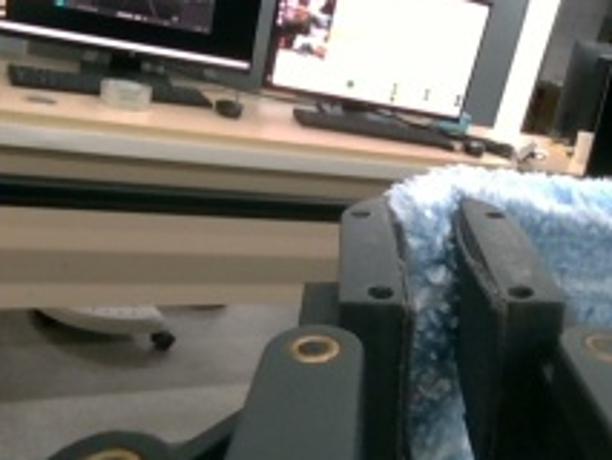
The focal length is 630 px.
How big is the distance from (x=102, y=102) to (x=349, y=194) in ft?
1.88

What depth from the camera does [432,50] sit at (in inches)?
68.97

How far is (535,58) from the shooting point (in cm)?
491.4

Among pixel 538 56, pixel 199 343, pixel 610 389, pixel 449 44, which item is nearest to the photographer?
pixel 610 389

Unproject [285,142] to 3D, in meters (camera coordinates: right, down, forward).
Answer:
(-0.042, -0.194, 1.385)

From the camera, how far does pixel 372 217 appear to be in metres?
0.11

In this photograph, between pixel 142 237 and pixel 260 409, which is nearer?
pixel 260 409

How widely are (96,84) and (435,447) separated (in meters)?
1.44

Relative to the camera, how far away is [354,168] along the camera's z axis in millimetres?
1440

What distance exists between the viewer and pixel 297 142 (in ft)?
4.59

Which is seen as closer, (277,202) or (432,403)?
(432,403)

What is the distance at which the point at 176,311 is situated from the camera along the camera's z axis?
2.06 m

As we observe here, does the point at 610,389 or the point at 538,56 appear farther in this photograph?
the point at 538,56

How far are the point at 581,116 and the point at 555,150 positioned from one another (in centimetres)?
27.7

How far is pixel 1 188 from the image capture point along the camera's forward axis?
0.90 m

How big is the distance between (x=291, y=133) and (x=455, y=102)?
62.3cm

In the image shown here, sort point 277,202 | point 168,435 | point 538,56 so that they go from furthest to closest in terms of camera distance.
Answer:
point 538,56
point 168,435
point 277,202

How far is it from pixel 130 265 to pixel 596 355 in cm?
137.7

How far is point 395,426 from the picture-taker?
0.08 meters

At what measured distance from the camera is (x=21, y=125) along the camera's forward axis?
3.777ft

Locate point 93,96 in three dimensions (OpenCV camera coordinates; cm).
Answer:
(-45.3, -28.7, 137.0)

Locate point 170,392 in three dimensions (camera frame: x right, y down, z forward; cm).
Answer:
(-34.9, 42.4, 167.3)

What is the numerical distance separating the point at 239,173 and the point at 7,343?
87.5cm
